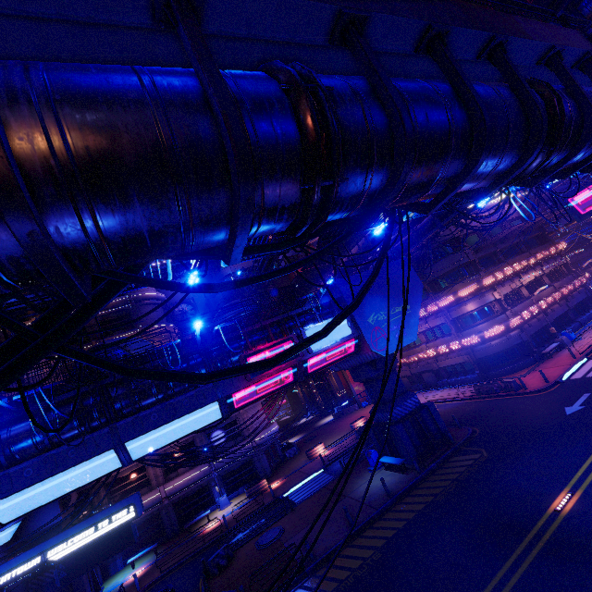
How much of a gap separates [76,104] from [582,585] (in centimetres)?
1552

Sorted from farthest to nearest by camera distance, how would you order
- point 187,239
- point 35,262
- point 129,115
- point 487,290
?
point 487,290 → point 187,239 → point 129,115 → point 35,262

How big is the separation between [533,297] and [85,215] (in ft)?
134

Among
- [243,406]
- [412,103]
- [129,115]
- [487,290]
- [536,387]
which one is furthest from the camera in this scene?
[487,290]

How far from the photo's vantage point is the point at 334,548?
1548 centimetres

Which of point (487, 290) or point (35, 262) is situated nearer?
point (35, 262)

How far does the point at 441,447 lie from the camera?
789 inches

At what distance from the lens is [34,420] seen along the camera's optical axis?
591cm

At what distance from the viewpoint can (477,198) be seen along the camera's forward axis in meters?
5.62

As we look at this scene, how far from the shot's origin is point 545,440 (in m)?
16.4

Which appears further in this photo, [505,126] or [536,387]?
[536,387]

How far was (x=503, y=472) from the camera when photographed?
1541 cm

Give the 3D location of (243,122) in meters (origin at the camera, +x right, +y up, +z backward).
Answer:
(-0.46, 1.53, -2.61)

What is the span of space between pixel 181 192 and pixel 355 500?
22434 mm

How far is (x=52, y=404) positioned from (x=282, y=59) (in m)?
14.3

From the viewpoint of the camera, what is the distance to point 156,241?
269 cm

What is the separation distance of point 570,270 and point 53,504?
59198 millimetres

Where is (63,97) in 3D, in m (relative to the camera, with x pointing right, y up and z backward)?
(-1.62, 1.38, -2.06)

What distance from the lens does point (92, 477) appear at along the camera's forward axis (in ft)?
45.1

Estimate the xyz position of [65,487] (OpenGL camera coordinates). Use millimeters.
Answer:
(-10319, -8540, -13234)

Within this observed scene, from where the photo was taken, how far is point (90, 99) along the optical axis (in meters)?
2.12

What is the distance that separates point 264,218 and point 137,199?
1.22 metres
